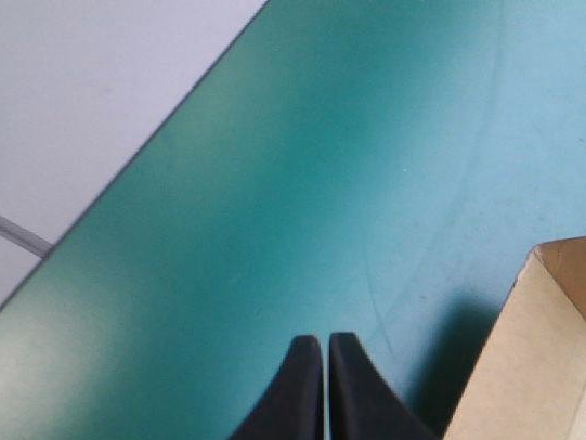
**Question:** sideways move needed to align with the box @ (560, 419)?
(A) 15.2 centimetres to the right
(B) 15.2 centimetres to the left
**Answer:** A

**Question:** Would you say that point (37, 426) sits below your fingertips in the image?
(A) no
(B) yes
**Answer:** B

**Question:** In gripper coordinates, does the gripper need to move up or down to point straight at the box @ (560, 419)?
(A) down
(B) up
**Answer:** A

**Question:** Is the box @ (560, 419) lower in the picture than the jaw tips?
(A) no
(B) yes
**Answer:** B

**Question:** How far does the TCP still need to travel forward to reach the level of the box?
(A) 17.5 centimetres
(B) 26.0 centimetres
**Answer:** A

